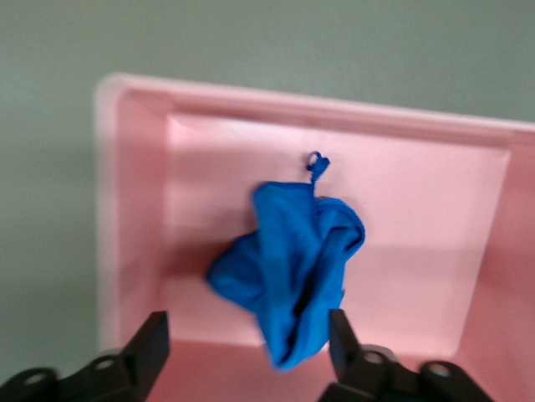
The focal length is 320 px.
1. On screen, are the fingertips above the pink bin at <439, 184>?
No.
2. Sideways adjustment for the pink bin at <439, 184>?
The left-right offset of the pink bin at <439, 184> with respect to the end effector is 16.4 cm to the right.
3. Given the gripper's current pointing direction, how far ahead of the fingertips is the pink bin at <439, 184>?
To be level with the pink bin at <439, 184>, the gripper must still advance 13.0 cm.
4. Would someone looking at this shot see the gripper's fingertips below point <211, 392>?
No.
